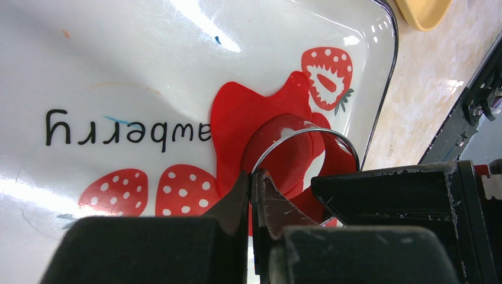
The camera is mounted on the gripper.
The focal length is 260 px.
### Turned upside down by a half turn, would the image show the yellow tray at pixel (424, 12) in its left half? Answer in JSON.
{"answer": "yes"}

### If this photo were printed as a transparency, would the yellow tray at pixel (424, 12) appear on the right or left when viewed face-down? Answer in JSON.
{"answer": "left"}

